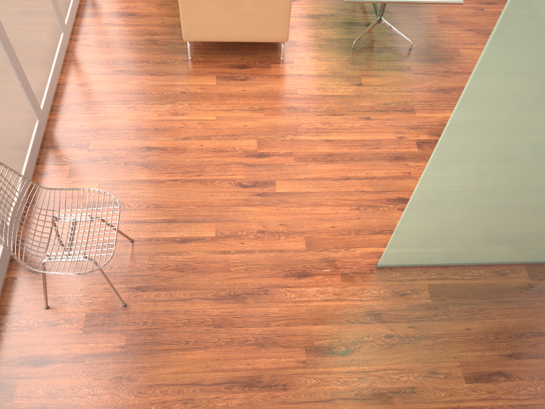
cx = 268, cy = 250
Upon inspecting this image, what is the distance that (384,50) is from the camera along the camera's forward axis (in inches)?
164

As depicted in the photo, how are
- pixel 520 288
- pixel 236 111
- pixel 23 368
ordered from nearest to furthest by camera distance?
1. pixel 23 368
2. pixel 520 288
3. pixel 236 111

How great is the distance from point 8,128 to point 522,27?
2.79 meters

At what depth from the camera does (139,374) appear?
8.36 feet

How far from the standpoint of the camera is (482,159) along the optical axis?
2.15 metres

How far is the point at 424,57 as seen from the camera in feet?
13.6

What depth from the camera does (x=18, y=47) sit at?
10.0ft

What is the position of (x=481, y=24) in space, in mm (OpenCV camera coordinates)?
(2016, -2142, 4457)

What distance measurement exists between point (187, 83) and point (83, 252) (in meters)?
1.96

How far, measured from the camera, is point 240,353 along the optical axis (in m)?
2.64

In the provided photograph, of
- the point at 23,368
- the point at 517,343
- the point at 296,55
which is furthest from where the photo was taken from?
the point at 296,55

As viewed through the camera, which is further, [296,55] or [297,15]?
[297,15]

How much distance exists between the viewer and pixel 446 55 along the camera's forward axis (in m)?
4.17

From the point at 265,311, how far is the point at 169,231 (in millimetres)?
834

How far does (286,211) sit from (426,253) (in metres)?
0.94

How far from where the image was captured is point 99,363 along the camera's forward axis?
2569 mm

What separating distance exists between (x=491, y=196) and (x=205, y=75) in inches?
98.3

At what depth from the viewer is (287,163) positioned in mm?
3407

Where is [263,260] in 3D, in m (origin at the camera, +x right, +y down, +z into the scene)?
(-0.03, 0.07, 2.97)

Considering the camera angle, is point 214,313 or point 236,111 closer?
point 214,313

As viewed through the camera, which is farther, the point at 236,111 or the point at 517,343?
the point at 236,111

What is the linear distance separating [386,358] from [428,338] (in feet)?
0.96

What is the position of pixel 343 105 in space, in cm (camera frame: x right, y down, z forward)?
(60, -116, 376)
